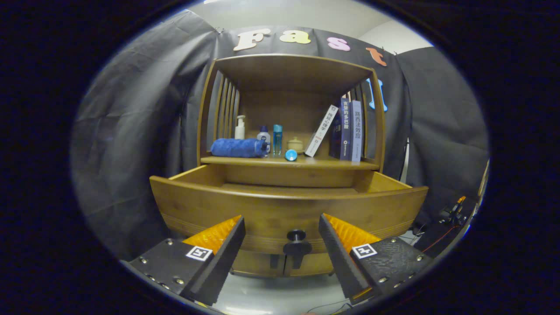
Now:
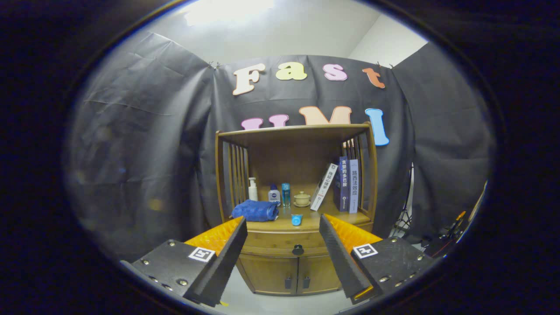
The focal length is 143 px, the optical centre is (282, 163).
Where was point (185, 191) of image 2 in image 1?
[165, 137]
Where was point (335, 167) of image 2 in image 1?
[335, 109]
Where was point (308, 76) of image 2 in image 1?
[311, 42]
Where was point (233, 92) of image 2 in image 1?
[234, 48]
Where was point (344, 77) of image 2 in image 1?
[347, 48]
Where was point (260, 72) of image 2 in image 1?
[264, 35]
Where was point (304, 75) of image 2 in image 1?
[308, 41]
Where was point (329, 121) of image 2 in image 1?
hidden
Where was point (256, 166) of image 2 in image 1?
[247, 108]
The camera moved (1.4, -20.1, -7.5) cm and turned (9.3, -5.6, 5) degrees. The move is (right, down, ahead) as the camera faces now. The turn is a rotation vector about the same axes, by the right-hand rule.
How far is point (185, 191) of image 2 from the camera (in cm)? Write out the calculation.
Match in image 1: (165, 137)
Lens distortion: too large to triangulate
Depth ≈ 69.4 cm
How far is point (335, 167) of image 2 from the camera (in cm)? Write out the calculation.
Match in image 1: (335, 109)
Lens distortion: too large to triangulate
Depth ≈ 59.9 cm
